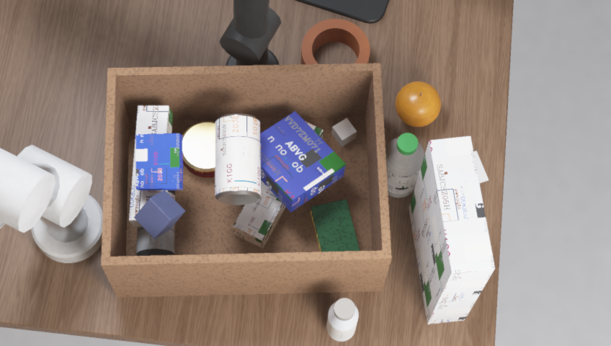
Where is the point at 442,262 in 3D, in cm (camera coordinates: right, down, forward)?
(18.3, 11.9, 160.4)

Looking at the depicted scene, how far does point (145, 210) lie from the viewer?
170.1cm

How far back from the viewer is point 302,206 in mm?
1858

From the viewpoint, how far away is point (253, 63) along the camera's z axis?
179.1 cm

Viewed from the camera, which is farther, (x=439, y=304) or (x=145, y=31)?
(x=145, y=31)

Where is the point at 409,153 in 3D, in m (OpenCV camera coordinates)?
(0.151, -0.028, 1.736)

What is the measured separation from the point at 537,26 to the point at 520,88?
170mm

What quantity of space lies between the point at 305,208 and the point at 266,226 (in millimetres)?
83

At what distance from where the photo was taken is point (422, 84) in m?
1.873

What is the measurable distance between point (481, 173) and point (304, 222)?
0.291 metres

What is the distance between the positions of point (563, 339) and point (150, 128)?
1.186m

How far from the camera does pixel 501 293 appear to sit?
2.606 m

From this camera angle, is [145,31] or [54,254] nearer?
[54,254]

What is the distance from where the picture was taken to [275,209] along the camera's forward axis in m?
1.814

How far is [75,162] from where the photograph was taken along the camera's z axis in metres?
1.880

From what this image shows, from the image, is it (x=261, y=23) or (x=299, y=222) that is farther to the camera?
(x=299, y=222)

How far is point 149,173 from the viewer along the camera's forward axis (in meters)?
1.736
